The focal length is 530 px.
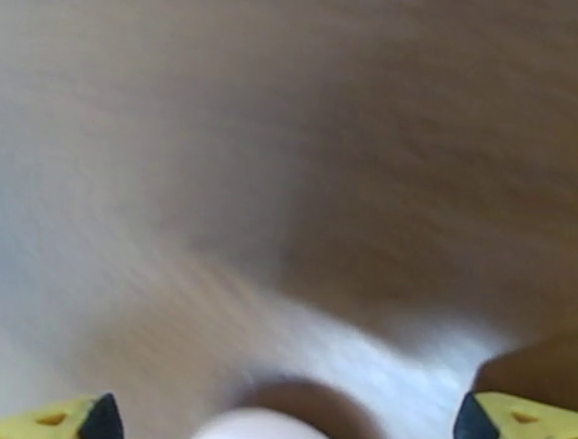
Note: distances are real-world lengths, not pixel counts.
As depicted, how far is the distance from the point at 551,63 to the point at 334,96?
4.2 centimetres

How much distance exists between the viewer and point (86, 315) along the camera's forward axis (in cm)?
16.1

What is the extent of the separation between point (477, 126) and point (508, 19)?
20 mm

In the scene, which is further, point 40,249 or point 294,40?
point 40,249

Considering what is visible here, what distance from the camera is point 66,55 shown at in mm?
141

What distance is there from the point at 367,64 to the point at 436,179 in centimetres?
2.5

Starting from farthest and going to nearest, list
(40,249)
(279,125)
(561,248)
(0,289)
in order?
(0,289) → (40,249) → (279,125) → (561,248)

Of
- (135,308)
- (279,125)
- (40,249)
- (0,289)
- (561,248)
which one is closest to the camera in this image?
(561,248)

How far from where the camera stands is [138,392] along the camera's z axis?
0.16 metres

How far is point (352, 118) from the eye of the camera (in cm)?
9.8

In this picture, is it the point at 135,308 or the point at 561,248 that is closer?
the point at 561,248

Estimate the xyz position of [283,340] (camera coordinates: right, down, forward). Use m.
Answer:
(-0.001, 0.028, 0.119)

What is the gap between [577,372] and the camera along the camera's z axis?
8.4 cm

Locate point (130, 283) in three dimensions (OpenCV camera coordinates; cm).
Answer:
(-4.5, 1.9, 14.4)

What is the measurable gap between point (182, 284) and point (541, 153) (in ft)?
0.30

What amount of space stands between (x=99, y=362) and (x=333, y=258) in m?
0.10

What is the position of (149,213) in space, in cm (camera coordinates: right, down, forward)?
(-3.6, -0.1, 13.3)

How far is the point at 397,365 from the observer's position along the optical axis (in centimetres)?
10.5

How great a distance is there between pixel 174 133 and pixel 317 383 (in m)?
0.07

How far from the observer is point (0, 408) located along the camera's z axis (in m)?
0.24

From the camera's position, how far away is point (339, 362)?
11.2 cm

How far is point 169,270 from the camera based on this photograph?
0.13m
